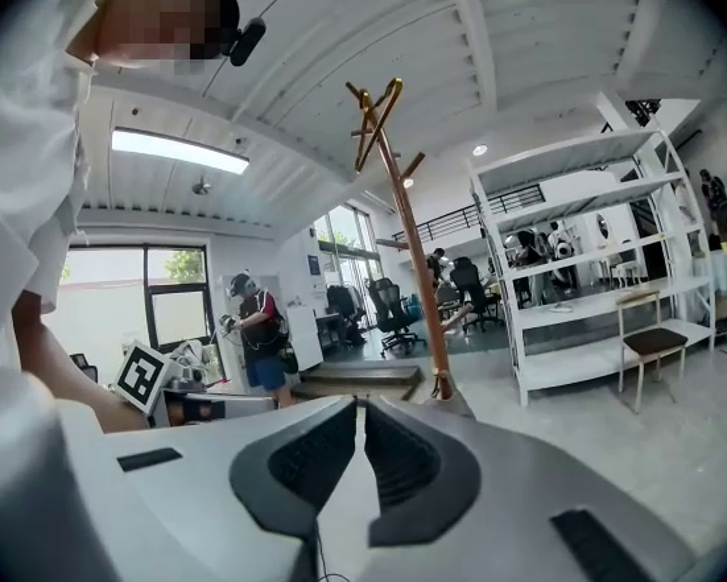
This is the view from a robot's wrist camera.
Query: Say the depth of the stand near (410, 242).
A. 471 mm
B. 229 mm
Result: A. 471 mm
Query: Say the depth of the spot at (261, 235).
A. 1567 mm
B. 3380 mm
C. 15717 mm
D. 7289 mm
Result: B. 3380 mm
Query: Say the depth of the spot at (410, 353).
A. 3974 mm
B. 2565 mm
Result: B. 2565 mm
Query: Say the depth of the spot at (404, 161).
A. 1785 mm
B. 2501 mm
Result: B. 2501 mm
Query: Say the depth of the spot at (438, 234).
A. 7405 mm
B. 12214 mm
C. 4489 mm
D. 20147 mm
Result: A. 7405 mm
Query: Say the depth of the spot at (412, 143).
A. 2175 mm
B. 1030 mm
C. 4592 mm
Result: A. 2175 mm
